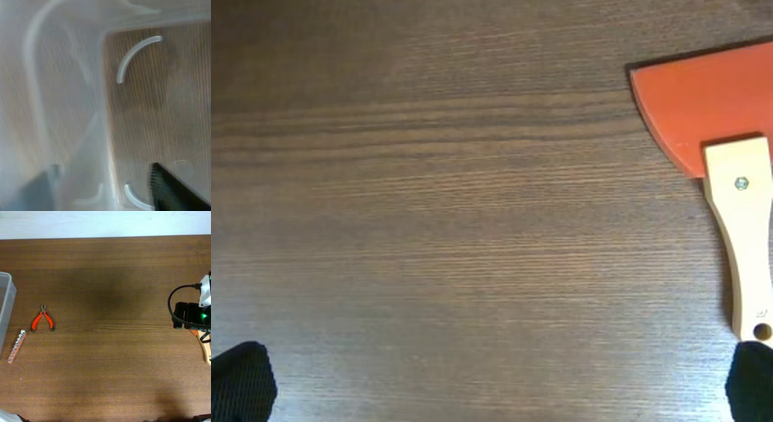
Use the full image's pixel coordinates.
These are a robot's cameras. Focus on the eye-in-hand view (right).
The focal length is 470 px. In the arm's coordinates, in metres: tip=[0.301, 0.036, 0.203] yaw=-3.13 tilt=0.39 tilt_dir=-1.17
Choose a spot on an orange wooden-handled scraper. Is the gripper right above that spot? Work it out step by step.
Orange wooden-handled scraper: pixel (736, 151)
Going straight down, the gripper lands at: (544, 224)
Gap right in the picture ~ 0.110 m
Gap up in the picture ~ 0.048 m
Picture right, in the arm's axes = (cos(yaw), sin(yaw)) = (cos(-3.13), sin(-3.13)) = (-1.000, -0.012)
Picture up, in the arm's axes = (-sin(yaw), cos(yaw)) = (0.012, -1.000)
Move = gap right * picture right + gap up * picture up = 0.110 * (-1.000, -0.012) + 0.048 * (0.012, -1.000) = (-0.109, -0.049) m
New position = tip + move = (0.301, 0.036) + (-0.109, -0.049) = (0.192, -0.013) m
Length of the move = sqrt((-0.109)**2 + (-0.049)**2) = 0.120 m
Lined up (within 0.02 m)? 0.120 >= 0.02, so no
